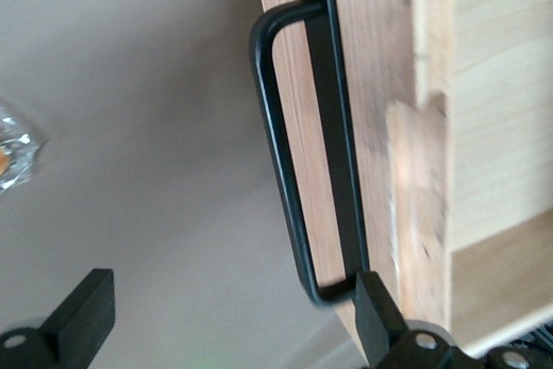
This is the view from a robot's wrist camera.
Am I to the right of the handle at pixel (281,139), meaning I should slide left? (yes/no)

no

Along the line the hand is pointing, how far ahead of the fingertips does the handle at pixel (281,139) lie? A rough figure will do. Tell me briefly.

2 inches more.

